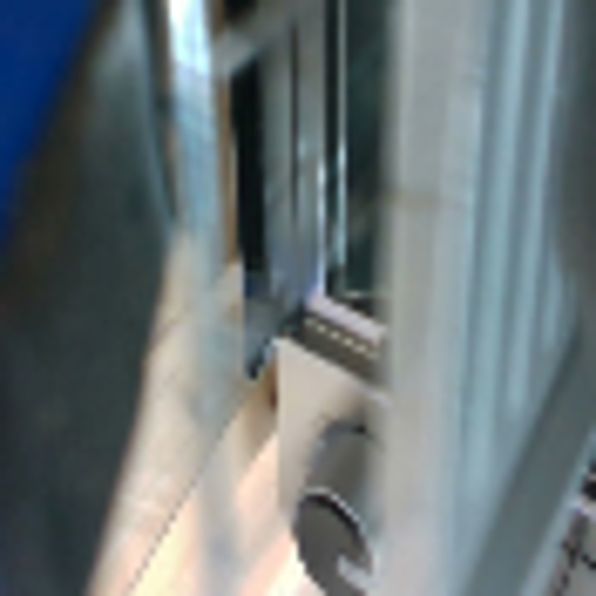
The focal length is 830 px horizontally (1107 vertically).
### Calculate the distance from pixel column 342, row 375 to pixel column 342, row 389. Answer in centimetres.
0.4 cm

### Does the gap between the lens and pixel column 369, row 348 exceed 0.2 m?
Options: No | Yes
Yes

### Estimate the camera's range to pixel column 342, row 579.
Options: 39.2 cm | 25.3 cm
25.3 cm

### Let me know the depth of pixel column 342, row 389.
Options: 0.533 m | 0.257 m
0.257 m

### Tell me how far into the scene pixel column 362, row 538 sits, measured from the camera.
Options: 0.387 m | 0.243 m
0.243 m

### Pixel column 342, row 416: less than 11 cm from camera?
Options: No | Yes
No

